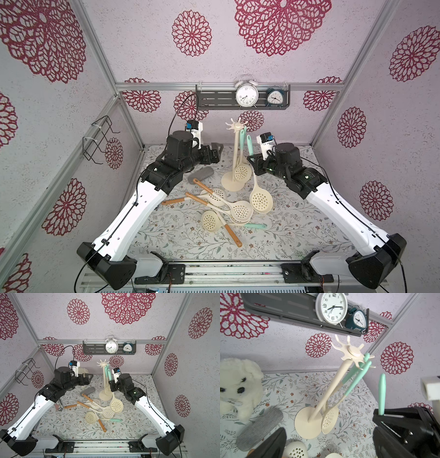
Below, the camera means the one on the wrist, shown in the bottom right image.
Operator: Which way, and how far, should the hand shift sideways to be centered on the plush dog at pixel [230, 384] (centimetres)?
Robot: Estimate: 27.5 centimetres left.
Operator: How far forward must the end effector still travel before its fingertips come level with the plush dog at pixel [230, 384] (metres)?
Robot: The plush dog at pixel [230, 384] is 0.163 metres ahead.
